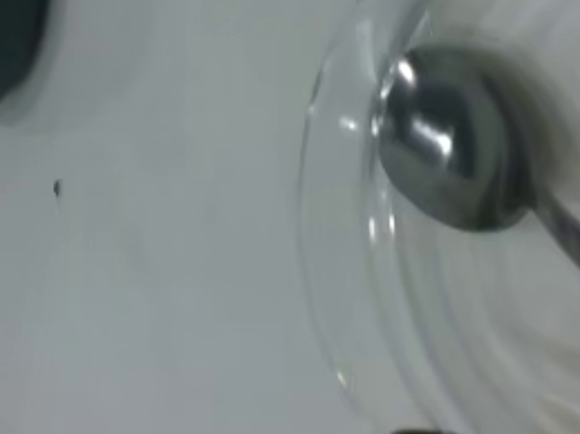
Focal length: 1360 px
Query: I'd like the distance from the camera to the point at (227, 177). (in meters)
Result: roughly 0.266 m
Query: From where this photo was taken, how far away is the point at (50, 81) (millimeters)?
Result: roughly 330 mm
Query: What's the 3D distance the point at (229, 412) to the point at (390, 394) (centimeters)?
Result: roughly 5.3 cm
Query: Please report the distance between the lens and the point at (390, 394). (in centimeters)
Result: roughly 22.9 cm
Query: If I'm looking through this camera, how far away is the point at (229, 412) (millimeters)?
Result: roughly 273 mm
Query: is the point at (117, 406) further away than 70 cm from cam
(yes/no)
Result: no
